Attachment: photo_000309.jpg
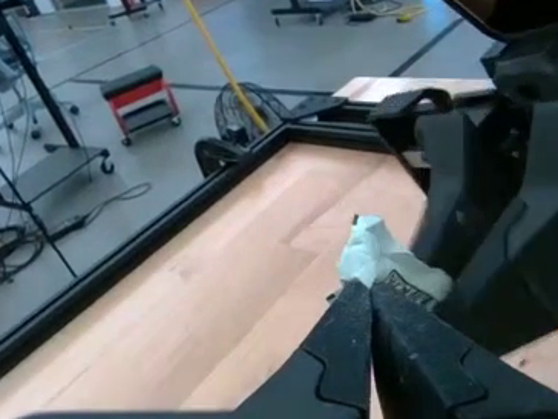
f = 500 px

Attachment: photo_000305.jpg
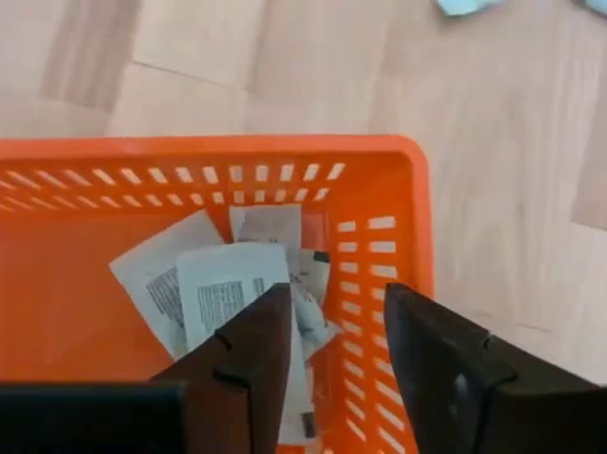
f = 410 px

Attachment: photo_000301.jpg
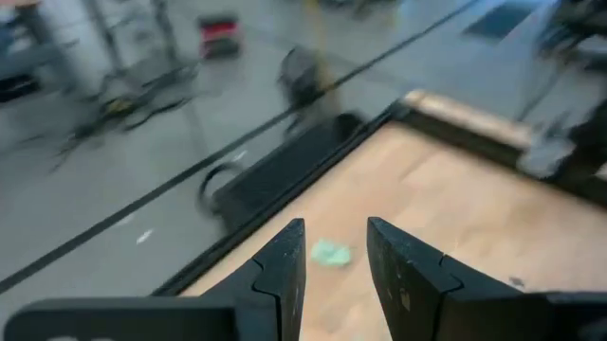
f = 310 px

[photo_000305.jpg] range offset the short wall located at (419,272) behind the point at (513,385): 0.043 metres
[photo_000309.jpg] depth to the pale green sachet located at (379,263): 0.111 metres
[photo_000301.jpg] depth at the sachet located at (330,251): 0.472 metres
